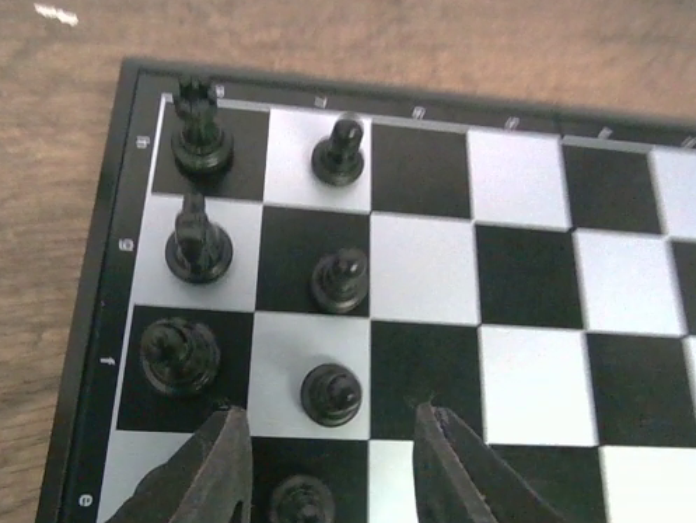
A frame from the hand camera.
The spot at pixel [345, 391] and the spot at pixel [254, 111]: how much farther off is the second one? Tell me briefly. Answer: by 28 mm
The spot at pixel [510, 518] and the spot at pixel [335, 490]: how much farther off is the second one? Tell me briefly. Answer: by 79 mm
Could you tell me how far apart the spot at pixel [254, 111] and the spot at pixel [510, 518] really are? Tell me briefly. Answer: Around 137 mm, point to point.
Depth reading at the spot at pixel [118, 212]? Tell me briefly. Answer: Around 149 mm.
Guess how far the spot at pixel [441, 23] is from the lens. Tell me briefly. Answer: 210 mm.
